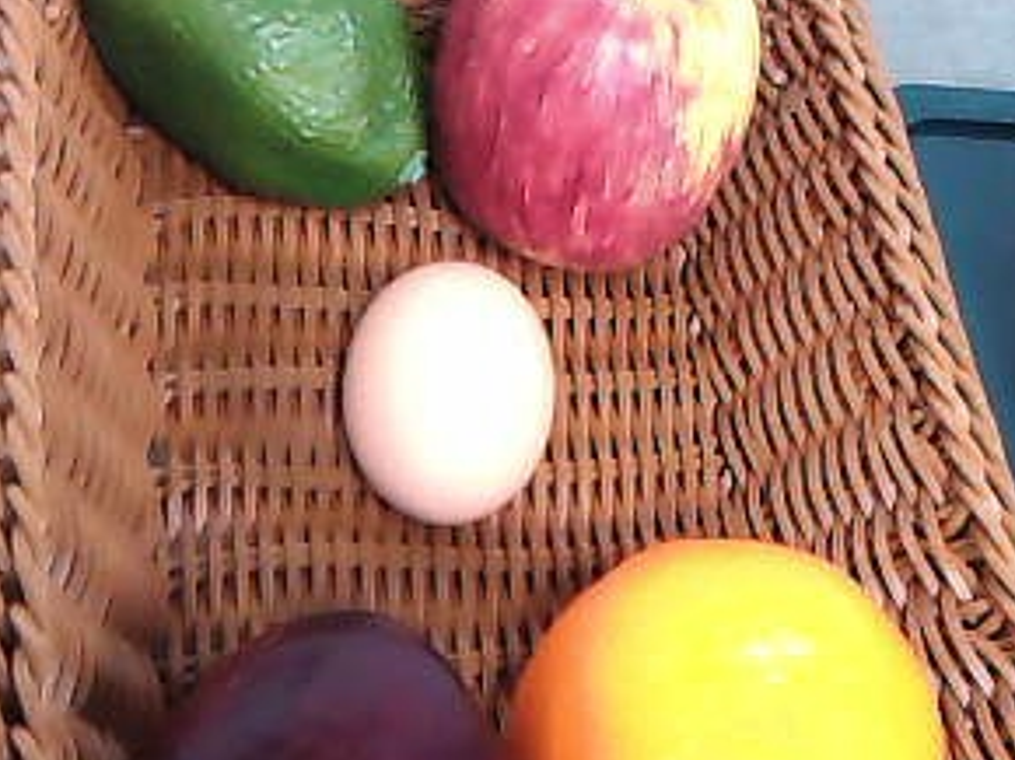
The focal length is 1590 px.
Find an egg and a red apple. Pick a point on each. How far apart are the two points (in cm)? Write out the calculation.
Egg: at (453, 369), depth ≈ 31.1 cm
Red apple: at (600, 36), depth ≈ 31.8 cm
Difference across the image ≈ 7.3 cm
Depth difference = 31.8 - 31.1 = 0.7 cm
Straight-line distance = sqrt(difference across the image^2 + depth difference^2) = sqrt(7.3^2 + 0.7^2) = 7.3 cm
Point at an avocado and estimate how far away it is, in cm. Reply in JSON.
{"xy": [257, 43], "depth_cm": 32.4}
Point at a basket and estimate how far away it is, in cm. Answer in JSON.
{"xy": [771, 383], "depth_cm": 35.9}
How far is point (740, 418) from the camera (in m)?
0.363
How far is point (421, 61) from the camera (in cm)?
35.1
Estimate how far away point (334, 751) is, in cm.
24.6
